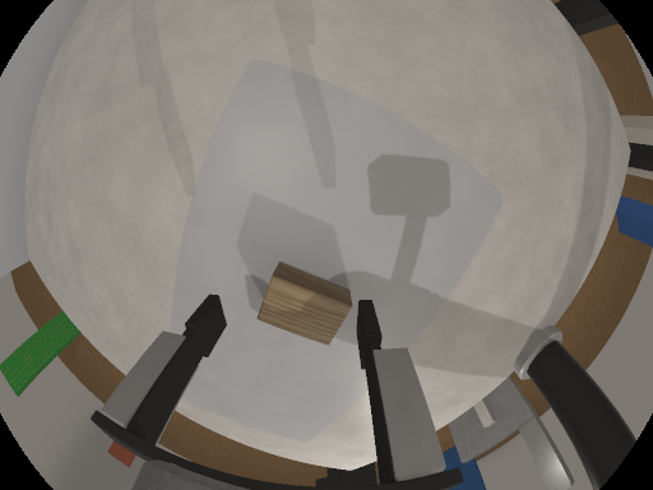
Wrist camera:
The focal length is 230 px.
Checking: how far is the block at (305, 304) from my camera right now, in mm? Leave out the unit.
Answer: 149
Between point (365, 398) and point (439, 111), what's the distance, in mm? Leave out the unit.
Answer: 291
Tell me the distance from the camera to point (166, 402). (Unit: mm) Leave out the unit.
Answer: 66
What distance separates point (333, 287) from the camera, in mm? Leave out the unit.
Answer: 164
how far the block at (305, 304) from point (166, 402)
(Unit: mm) Leave out the unit.
Answer: 105
